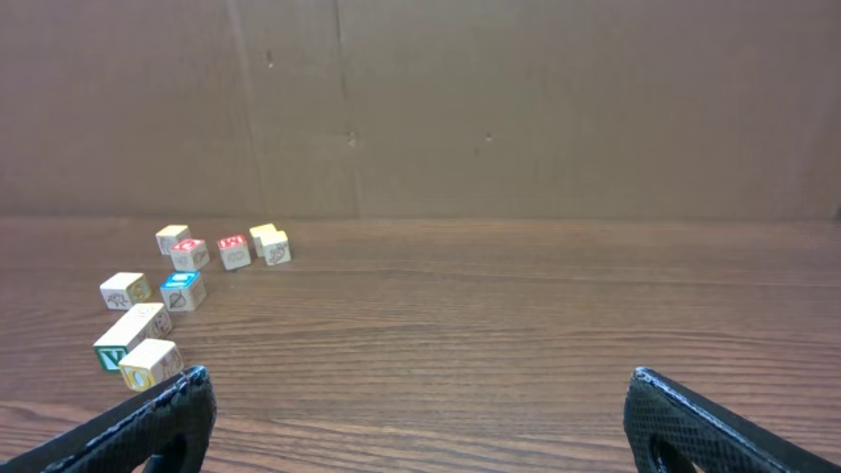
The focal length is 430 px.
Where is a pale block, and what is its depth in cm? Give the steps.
Position in the image: (174, 234)
Opposite edges: (159, 246), (185, 226)
Size in the image = sqrt((185 - 159)^2 + (246 - 226)^2) = 33 px
True size ≈ 4.2 cm
Depth = focal length * true size / size in the image = 430 * 4.2 / 33 = 54.7 cm
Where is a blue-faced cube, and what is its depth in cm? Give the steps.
Position in the image: (181, 288)
Opposite edges: (181, 272), (184, 311)
Size in the image = sqrt((184 - 181)^2 + (311 - 272)^2) = 39 px
True size ≈ 4.1 cm
Depth = focal length * true size / size in the image = 430 * 4.1 / 39 = 45.2 cm
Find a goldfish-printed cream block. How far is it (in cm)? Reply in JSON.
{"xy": [126, 289], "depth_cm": 43.8}
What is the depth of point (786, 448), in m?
0.060
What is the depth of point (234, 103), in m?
0.592
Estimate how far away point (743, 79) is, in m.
0.503
